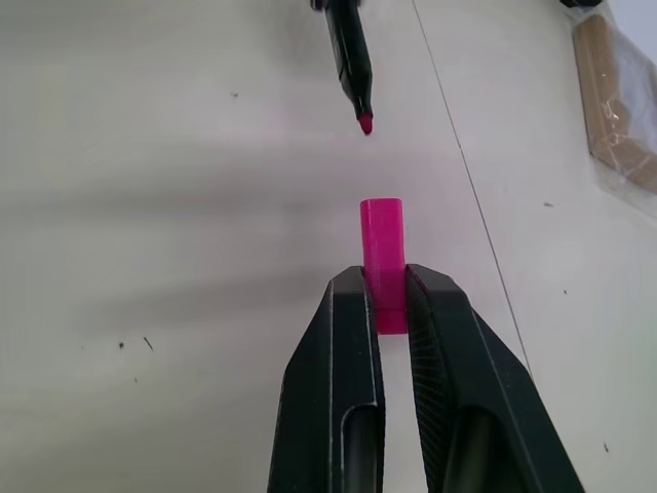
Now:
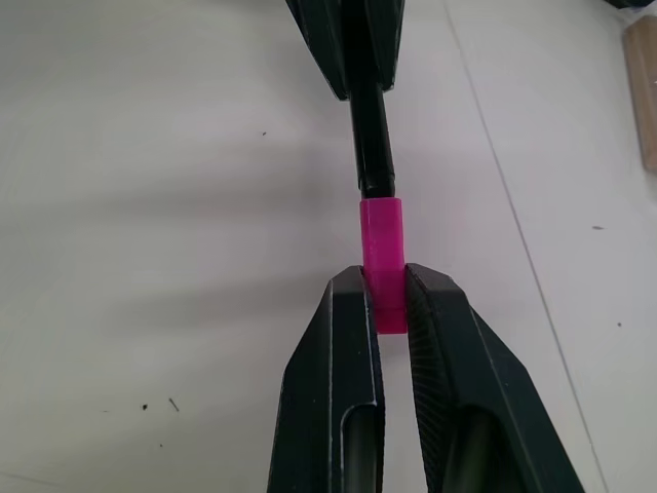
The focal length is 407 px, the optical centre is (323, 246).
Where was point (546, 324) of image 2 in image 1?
[503, 293]
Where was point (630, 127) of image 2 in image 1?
[579, 118]
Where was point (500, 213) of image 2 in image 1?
[461, 190]
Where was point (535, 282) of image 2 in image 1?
[493, 255]
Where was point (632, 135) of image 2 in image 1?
[581, 125]
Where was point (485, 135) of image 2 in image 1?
[447, 116]
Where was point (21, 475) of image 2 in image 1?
out of view
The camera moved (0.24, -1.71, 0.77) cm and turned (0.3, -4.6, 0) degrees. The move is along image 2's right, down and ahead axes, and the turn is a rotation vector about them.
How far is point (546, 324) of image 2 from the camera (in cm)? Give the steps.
Same point in image 1: (503, 293)
Lens distortion: small
With the camera's turn undone = (503, 293) rotated by (-0.3, 4.6, 0) degrees = (544, 297)
Disparity in y = 297 - 324 = -27 px
Pixels from centre = 297 - 246 = 51 px
Depth = (focal length · move down - pixels from centre · move ahead) / disparity = (407 · (-1.71) - 51 · 0.77) / (-27) = (-695.97 - 39.27) / (-27) = -735.24 / (-27) = 27.2 cm
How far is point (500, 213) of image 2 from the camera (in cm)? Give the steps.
Same point in image 1: (461, 190)
Lens distortion: small
With the camera's turn undone = (461, 190) rotated by (-0.3, 4.6, 0) degrees = (498, 190)
Disparity in y = 190 - 213 = -23 px
Pixels from centre = 190 - 246 = -56 px
Depth = (focal length · move down - pixels from centre · move ahead) / disparity = (407 · (-1.71) - (-56) · 0.77) / (-23) = (-695.97 - (-43.12)) / (-23) = -652.85 / (-23) = 28.4 cm
